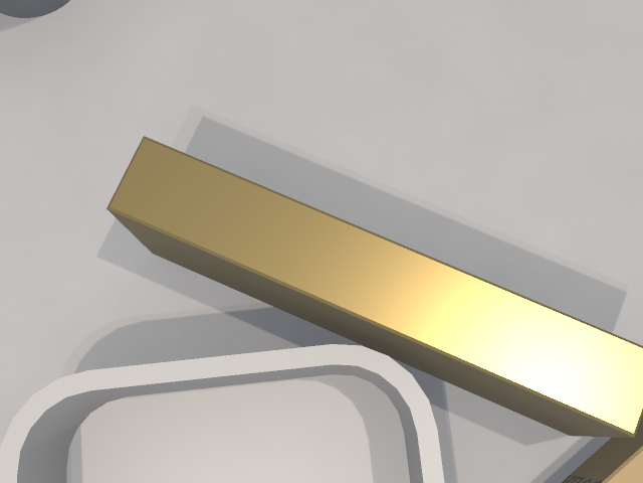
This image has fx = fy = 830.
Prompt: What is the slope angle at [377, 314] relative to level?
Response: About 0°

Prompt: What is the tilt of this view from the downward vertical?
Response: About 13°

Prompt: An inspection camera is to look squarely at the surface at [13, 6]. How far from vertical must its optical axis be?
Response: About 80°

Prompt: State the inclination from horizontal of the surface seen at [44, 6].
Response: About 80°

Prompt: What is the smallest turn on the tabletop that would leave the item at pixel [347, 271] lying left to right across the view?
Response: About 24°

